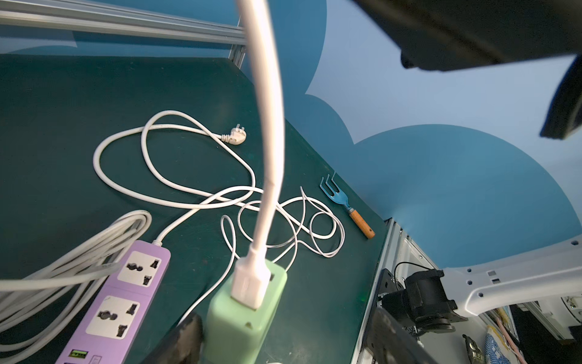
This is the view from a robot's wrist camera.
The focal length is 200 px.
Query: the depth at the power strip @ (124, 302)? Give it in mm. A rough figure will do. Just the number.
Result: 204
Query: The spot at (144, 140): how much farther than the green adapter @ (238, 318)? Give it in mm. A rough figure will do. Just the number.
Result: 269
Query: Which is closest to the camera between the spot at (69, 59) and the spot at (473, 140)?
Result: spot at (69, 59)
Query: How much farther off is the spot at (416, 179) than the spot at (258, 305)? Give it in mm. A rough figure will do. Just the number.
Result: 501
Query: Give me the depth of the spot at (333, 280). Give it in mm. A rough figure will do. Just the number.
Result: 402
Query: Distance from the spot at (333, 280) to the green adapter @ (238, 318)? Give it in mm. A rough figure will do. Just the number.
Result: 372
